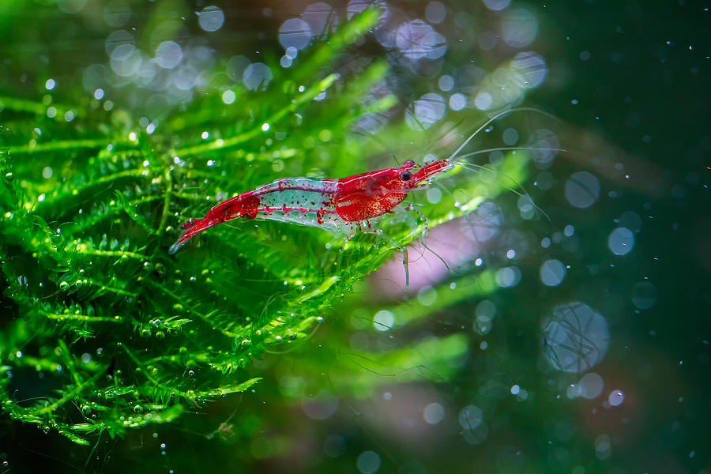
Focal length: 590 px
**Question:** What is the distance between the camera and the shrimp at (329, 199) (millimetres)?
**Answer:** About 45 millimetres.

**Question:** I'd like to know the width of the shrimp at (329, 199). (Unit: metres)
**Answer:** About 0.004 metres across.

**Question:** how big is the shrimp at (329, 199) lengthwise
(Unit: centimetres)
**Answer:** Probably 2.9 centimetres.

